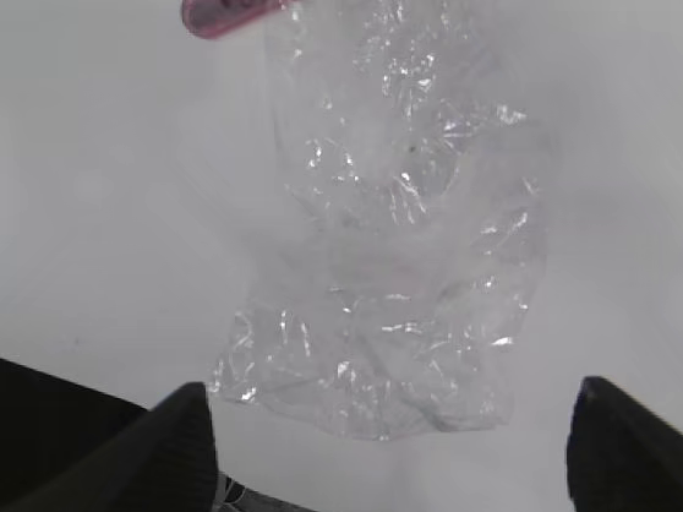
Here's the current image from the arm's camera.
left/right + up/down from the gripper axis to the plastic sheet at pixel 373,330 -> left: 0.2 in / down: 1.6 in
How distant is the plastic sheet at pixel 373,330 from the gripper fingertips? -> 4.1 in
